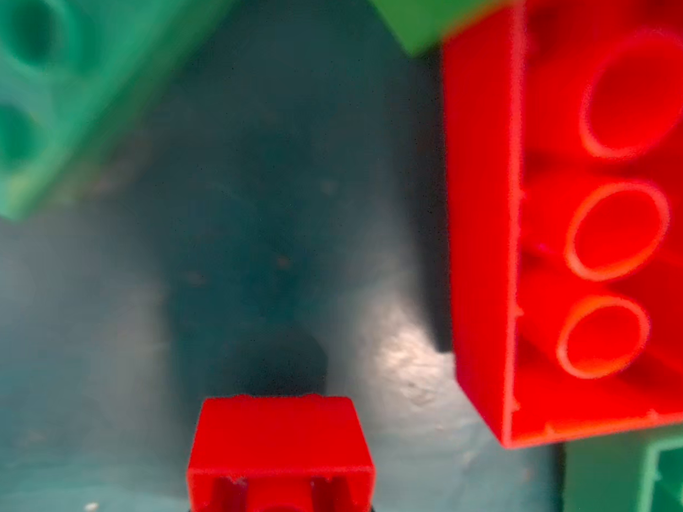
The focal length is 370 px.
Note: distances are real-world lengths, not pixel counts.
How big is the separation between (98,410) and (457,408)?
0.09 meters

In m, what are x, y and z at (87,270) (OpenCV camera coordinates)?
(-0.055, 0.003, 0.072)

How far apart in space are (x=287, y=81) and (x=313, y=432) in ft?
0.20

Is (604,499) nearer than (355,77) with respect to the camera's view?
No

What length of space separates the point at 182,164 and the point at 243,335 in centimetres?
3.7

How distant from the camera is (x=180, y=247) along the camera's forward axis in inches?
2.89

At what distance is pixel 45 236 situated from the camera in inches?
2.68

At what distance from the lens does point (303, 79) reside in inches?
2.68

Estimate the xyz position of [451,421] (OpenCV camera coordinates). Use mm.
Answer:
(26, 39, 97)

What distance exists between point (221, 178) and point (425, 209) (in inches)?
1.61

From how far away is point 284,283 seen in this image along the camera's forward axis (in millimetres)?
79

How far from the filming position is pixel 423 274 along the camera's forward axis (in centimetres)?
8.3

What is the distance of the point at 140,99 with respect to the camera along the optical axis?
58 mm

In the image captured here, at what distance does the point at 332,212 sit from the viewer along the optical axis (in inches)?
3.00

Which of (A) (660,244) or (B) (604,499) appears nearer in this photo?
(A) (660,244)

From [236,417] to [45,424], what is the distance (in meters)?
0.06

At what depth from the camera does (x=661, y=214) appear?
0.06 meters

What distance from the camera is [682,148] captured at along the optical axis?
64mm

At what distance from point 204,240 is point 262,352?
0.091 ft

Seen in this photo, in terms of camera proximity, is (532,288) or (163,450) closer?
(532,288)

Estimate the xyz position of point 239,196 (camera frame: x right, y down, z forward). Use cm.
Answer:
(-2.1, -1.1, 7.2)
